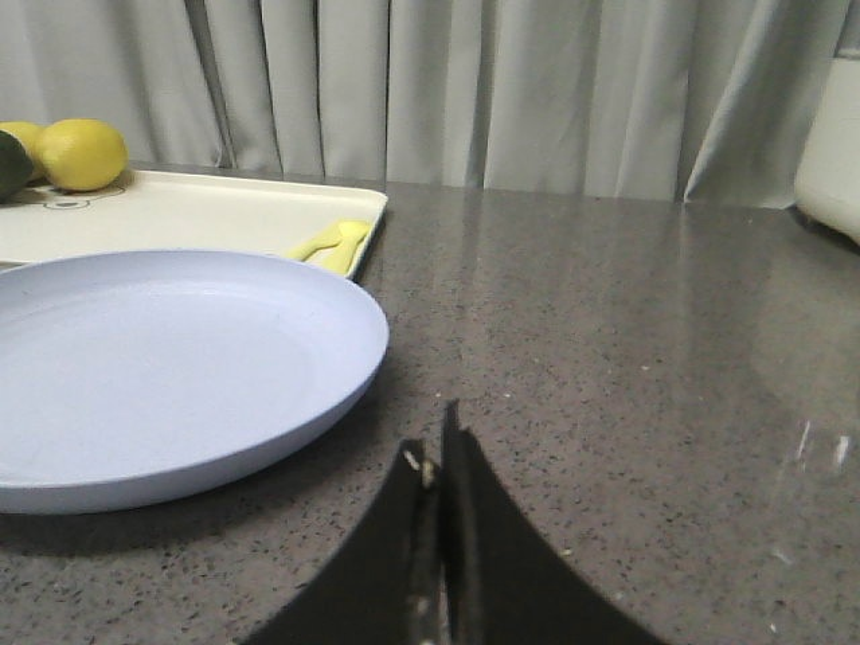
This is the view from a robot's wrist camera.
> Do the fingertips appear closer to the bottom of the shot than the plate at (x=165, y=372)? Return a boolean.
true
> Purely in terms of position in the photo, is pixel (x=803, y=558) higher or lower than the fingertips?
lower
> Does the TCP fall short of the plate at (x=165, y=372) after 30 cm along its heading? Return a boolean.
false
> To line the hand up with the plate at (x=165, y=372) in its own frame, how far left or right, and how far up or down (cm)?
left by 13.3, down by 7.5
